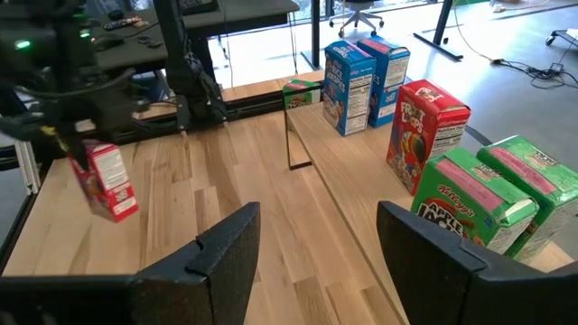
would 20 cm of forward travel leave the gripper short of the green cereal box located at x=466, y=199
no
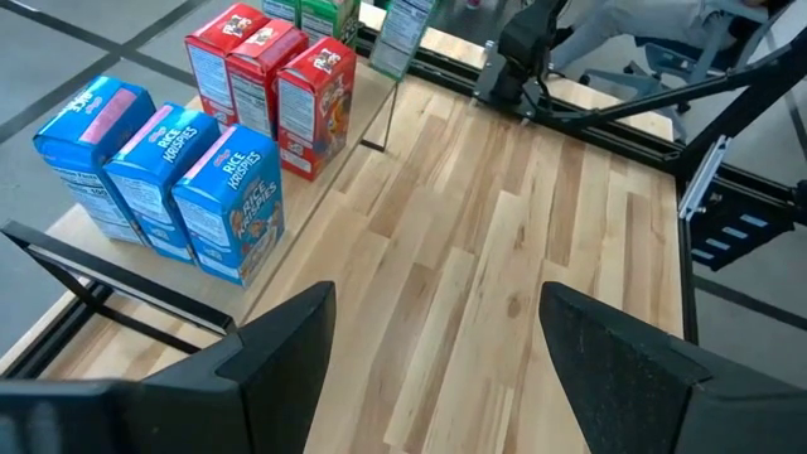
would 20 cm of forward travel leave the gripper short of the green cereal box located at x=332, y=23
yes
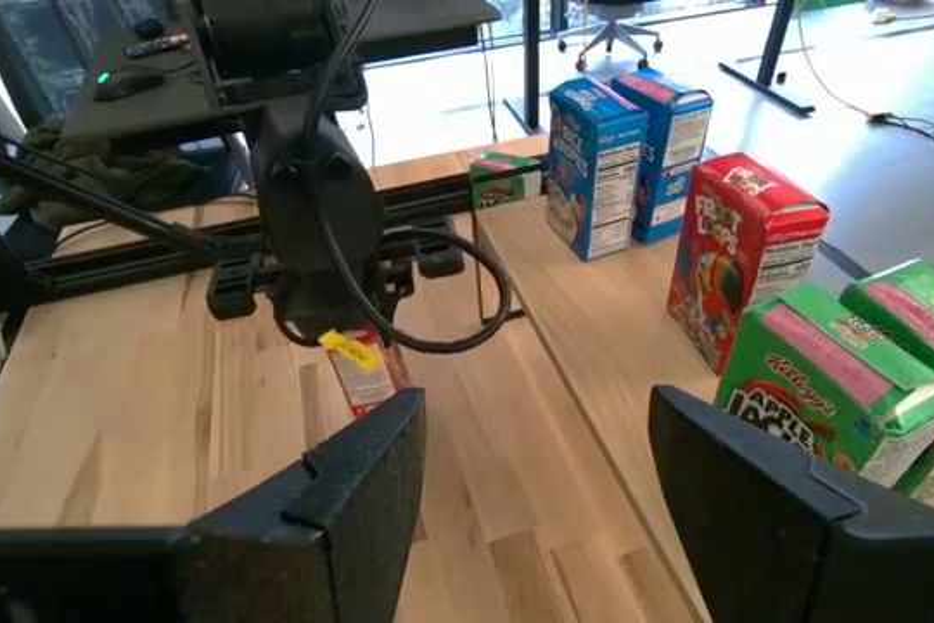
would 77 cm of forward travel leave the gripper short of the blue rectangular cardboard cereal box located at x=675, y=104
no
